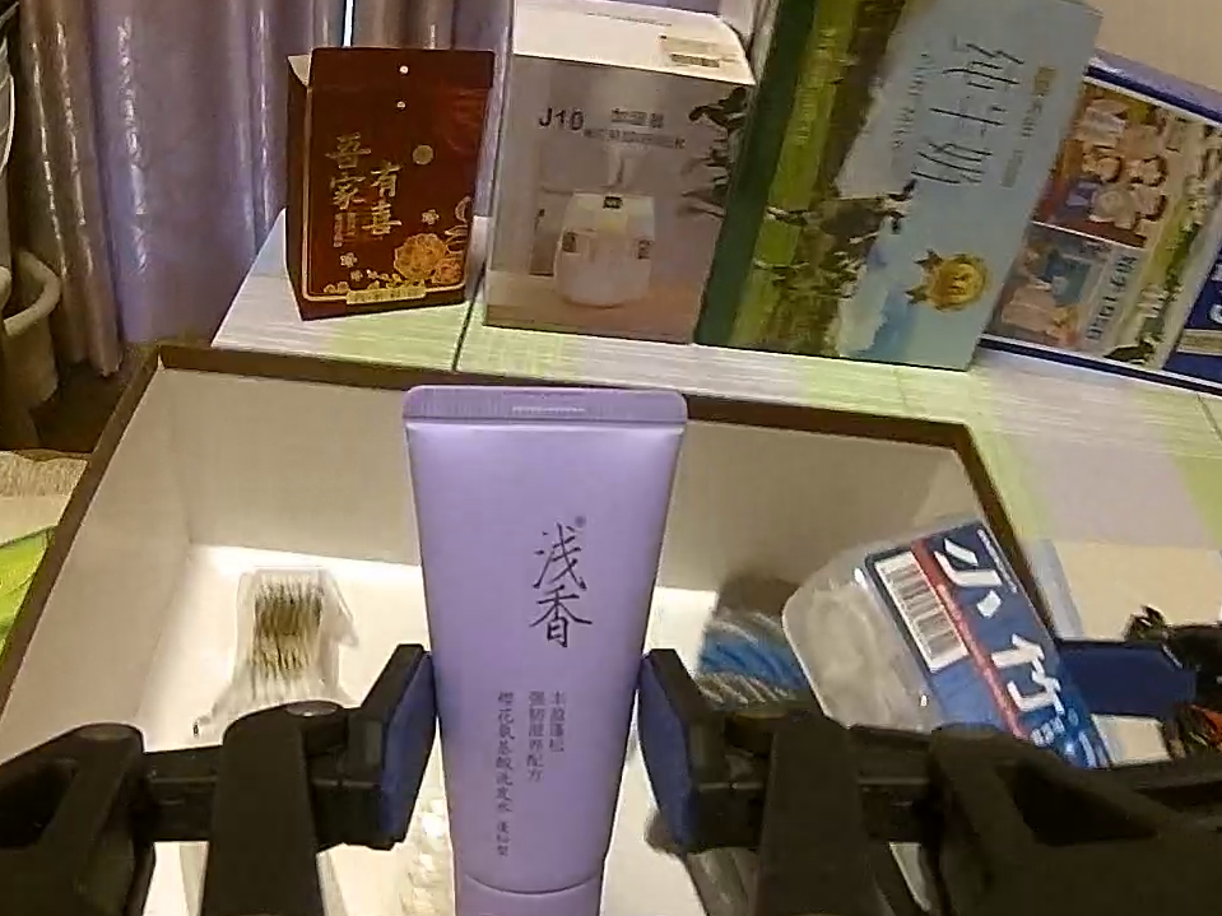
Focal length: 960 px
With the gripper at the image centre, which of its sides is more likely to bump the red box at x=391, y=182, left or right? left
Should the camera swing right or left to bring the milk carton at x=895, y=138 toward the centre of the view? right
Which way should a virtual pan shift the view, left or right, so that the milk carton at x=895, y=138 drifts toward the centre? right
